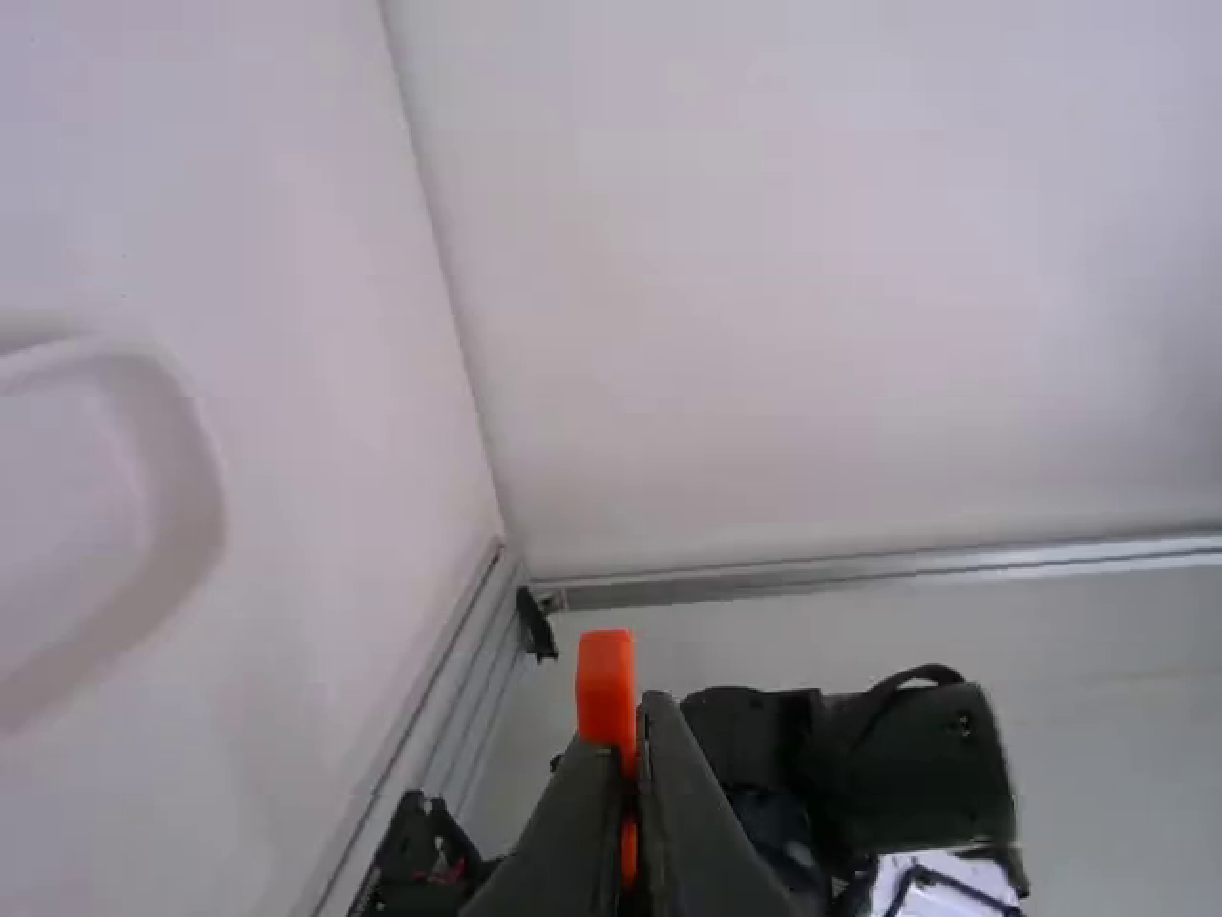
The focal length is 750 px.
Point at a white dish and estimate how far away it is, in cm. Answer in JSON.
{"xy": [111, 507], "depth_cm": 38.7}
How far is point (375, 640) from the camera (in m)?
0.651
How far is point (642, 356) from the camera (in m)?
0.920
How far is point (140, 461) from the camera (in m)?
0.403
